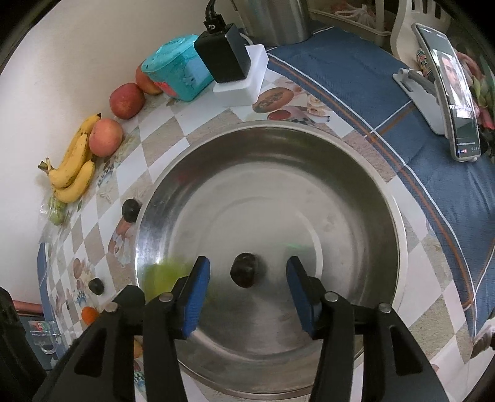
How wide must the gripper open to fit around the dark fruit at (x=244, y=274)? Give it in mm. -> around 19 mm
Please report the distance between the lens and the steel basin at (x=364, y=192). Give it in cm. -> around 12.1 cm
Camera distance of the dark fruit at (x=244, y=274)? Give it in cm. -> around 14.0 cm
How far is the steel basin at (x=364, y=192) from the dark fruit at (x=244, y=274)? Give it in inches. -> around 4.3 in
